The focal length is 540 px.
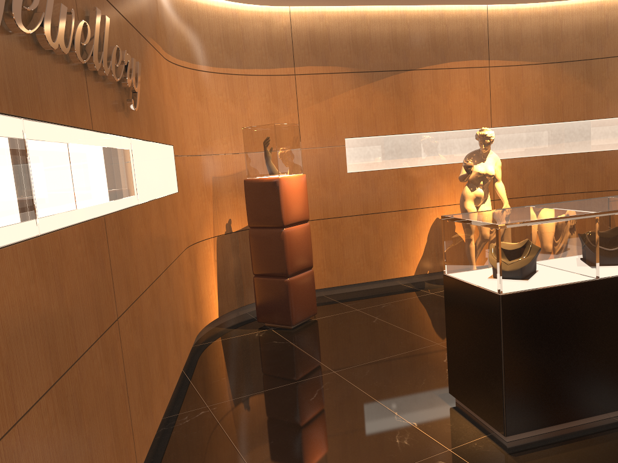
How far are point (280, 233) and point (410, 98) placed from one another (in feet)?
8.35

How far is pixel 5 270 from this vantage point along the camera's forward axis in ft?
5.24

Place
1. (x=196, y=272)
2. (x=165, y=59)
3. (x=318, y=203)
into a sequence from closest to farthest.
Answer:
(x=165, y=59) < (x=196, y=272) < (x=318, y=203)

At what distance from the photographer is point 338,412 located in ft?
11.4

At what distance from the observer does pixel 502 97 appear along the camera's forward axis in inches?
265

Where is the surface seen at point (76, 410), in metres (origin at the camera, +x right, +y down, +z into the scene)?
(-0.88, 0.68, 2.03)

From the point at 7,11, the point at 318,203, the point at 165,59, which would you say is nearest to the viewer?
the point at 7,11

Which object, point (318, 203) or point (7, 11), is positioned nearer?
point (7, 11)

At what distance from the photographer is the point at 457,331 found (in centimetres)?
329

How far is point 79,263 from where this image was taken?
7.19ft

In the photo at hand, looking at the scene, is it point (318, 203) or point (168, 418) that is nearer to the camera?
point (168, 418)

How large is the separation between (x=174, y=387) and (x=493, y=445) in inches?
84.3

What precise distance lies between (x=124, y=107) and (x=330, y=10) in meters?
3.69

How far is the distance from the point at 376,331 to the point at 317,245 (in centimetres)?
162

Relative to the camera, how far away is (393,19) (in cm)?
626

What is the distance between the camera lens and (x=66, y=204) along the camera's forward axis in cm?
213

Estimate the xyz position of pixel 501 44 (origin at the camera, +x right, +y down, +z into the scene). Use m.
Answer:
(2.39, -2.33, 6.65)

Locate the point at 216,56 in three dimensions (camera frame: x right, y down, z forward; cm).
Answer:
(-95, -180, 551)

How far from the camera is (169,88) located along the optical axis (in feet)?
15.3

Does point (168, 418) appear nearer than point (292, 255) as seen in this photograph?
Yes

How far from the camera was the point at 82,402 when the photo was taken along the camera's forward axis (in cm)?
210

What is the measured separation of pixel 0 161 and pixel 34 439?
0.87 metres

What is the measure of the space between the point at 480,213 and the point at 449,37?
155 inches
